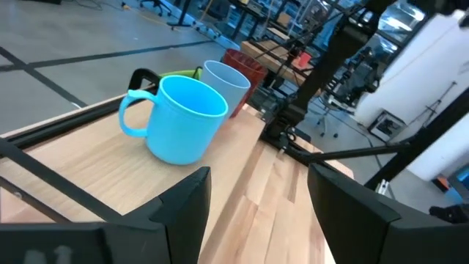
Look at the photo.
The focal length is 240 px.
axial distance tip to the handle at (x=135, y=94) ... 155 mm
the handle at (x=135, y=94) left/right of gripper ... left
fingers-to-handle at (x=135, y=94) vertical offset, tool frame ... up: 9 mm
lateral move to align with the blue cup at (x=189, y=111) ... left: 62 mm
